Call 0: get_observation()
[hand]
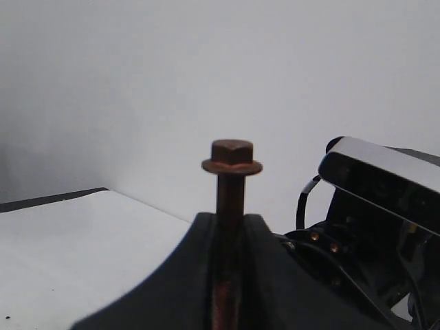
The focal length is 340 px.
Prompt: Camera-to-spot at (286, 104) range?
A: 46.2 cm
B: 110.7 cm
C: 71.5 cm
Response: C

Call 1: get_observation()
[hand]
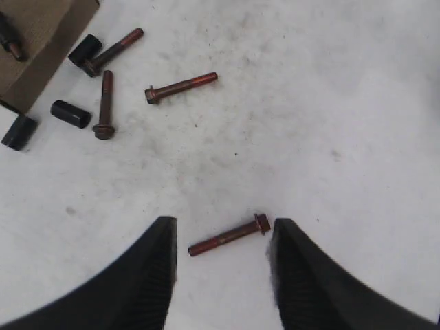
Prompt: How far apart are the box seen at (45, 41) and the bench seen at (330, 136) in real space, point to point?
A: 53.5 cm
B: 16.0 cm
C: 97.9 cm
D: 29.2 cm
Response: D

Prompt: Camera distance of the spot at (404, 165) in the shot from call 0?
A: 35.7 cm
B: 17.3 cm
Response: B

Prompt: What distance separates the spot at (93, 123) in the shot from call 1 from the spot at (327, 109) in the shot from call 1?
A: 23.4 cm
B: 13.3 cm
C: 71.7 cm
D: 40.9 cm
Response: A

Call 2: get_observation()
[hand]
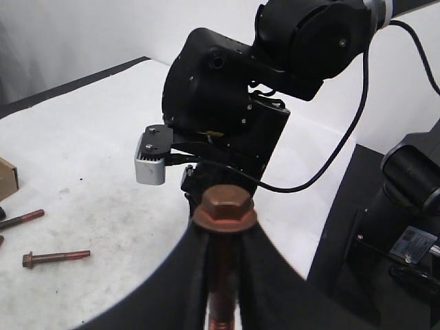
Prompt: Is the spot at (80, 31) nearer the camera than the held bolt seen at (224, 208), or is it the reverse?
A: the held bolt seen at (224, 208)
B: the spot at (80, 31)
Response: A

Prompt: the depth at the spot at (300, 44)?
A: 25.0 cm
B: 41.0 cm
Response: A

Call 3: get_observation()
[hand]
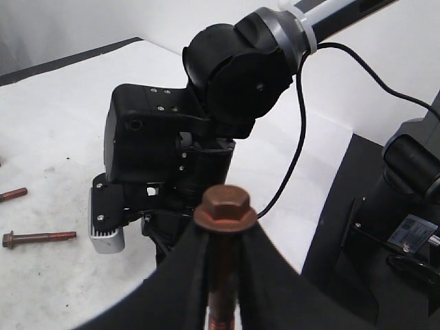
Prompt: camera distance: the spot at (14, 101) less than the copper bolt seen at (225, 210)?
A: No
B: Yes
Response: A

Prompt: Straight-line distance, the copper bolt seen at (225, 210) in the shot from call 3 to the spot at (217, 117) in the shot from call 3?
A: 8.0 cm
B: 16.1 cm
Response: B

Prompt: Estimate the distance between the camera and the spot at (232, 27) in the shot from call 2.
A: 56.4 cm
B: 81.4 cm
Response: B

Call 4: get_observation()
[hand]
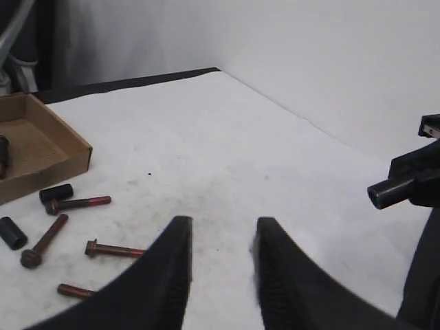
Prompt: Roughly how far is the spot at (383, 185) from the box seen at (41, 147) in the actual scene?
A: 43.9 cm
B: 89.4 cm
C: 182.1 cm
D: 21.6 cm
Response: A

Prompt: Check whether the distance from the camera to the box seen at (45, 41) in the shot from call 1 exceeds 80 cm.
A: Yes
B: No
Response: B

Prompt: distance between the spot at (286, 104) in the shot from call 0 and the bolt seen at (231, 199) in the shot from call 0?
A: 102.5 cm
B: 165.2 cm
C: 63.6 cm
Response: C

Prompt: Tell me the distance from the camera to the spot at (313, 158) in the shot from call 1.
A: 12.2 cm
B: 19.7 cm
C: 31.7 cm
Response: C

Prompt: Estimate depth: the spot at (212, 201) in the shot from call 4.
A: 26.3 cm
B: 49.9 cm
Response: B

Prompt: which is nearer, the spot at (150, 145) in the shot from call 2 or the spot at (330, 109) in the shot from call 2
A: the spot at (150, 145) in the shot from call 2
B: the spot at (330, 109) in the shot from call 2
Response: A

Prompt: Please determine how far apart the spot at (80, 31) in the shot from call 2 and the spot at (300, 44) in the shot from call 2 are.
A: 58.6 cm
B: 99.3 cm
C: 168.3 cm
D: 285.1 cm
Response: B

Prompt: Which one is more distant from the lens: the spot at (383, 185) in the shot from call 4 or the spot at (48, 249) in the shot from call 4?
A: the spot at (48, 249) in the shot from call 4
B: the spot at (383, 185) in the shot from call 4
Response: A

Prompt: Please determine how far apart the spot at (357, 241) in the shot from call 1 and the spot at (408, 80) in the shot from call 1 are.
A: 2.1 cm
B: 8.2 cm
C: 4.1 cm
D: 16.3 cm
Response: D

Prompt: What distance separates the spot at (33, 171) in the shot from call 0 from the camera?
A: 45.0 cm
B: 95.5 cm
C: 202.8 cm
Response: B

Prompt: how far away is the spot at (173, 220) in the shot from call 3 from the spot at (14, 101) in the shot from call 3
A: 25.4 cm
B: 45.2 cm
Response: B

